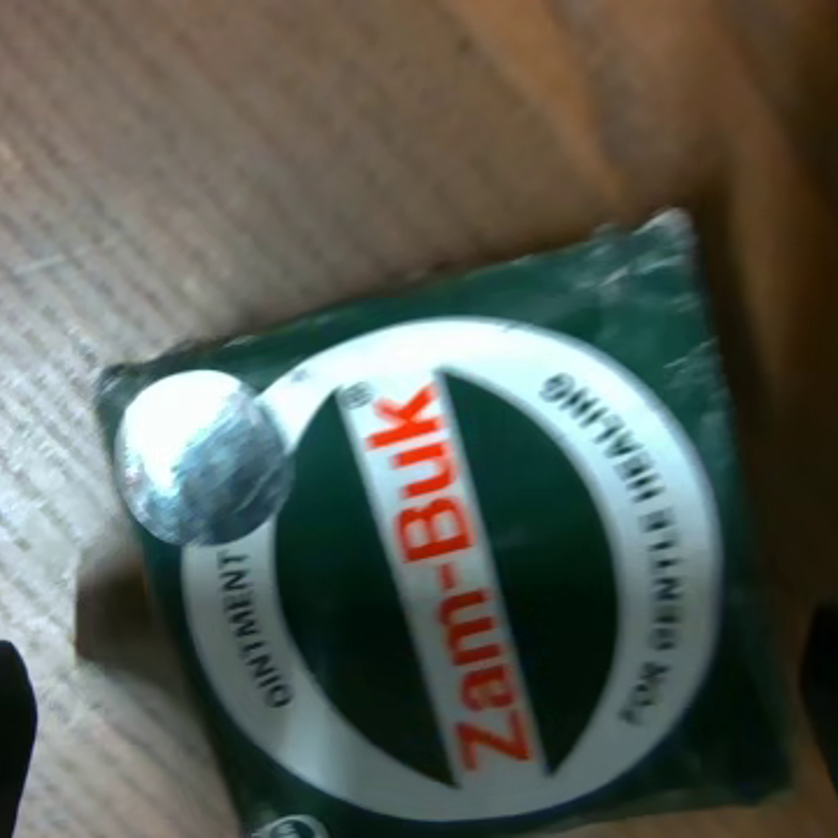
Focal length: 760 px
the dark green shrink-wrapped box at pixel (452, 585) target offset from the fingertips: Right: 0.2 inches, up: 0.9 inches, back: 0.3 inches.
